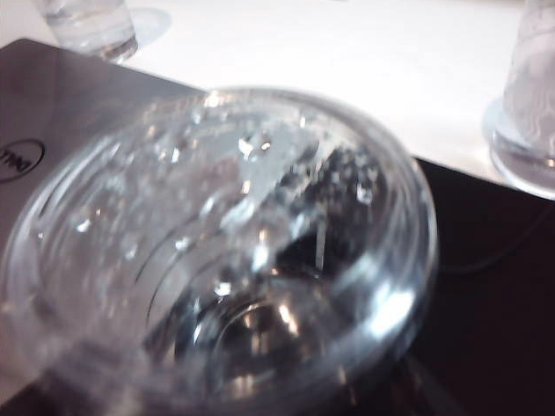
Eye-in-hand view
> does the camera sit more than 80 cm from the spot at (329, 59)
No.
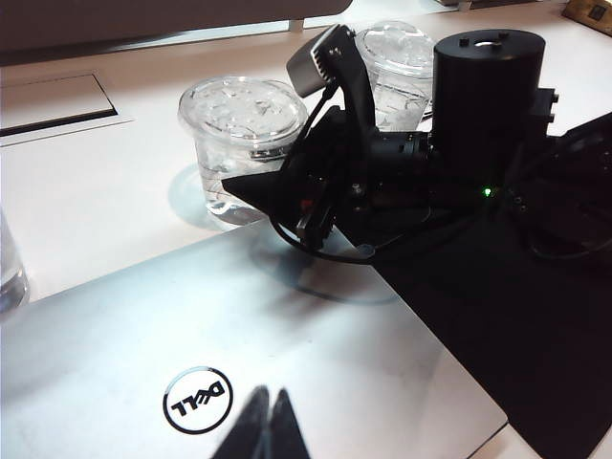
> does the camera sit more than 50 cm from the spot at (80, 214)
No.
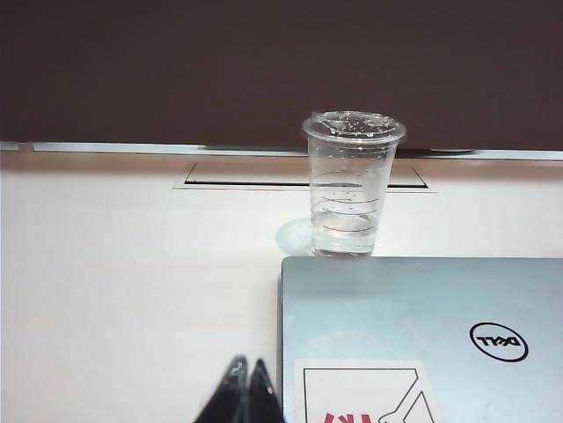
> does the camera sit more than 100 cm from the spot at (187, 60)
No.
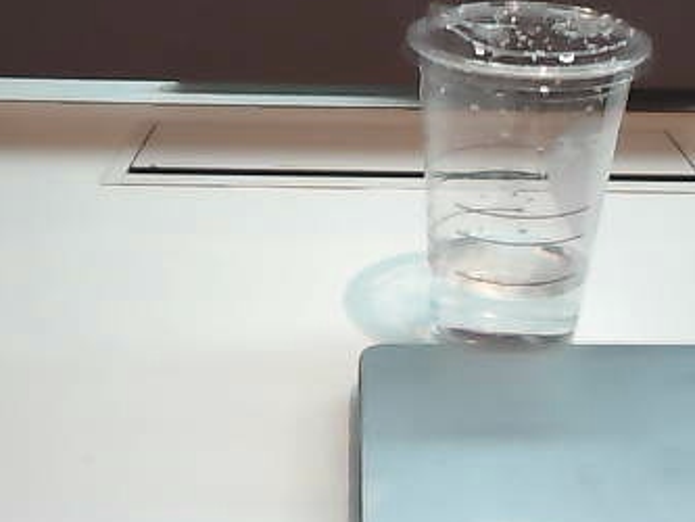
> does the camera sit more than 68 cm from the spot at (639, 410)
No.
